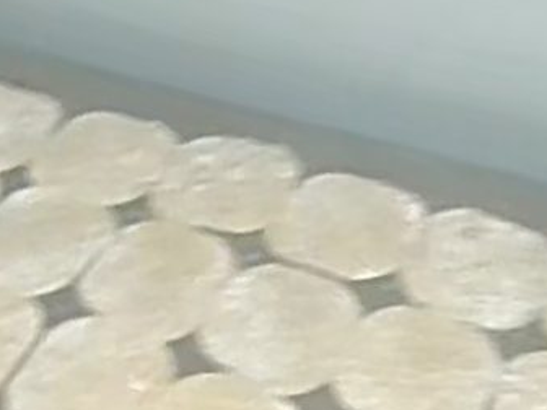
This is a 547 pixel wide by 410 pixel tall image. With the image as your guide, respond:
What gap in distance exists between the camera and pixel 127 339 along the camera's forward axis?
671mm

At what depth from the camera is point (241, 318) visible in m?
0.680

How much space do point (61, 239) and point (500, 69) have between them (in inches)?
16.62

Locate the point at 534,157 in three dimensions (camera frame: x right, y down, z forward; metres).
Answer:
(0.206, -0.038, 0.999)

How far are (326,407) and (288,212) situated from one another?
0.143 meters

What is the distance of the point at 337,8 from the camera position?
102.3 centimetres

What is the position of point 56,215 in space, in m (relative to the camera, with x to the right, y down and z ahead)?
(-0.130, 0.006, 0.741)

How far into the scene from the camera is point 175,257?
715 mm

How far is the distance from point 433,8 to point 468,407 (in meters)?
0.453

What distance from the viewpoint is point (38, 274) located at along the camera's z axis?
2.331 feet

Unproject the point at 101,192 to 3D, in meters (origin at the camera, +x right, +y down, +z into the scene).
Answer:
(-0.104, -0.007, 0.752)

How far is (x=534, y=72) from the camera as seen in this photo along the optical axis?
98.3cm

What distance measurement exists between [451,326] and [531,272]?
2.33 inches

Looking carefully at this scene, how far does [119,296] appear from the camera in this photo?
2.272ft

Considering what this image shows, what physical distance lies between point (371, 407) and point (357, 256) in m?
0.106

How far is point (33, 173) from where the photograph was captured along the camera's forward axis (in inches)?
30.19

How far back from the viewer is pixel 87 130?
0.785 meters
